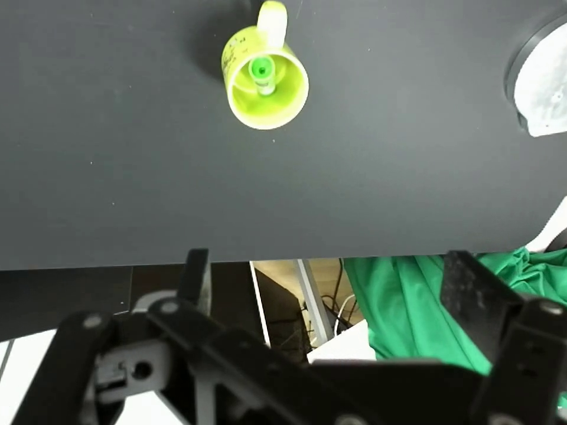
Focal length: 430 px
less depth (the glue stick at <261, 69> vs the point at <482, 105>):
The glue stick at <261, 69>.
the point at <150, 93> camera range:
53 cm.
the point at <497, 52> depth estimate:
59 cm.
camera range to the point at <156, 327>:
11 cm.
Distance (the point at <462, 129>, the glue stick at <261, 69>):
36 cm.
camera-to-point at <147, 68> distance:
51 cm.
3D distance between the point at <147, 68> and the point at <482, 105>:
46 cm.
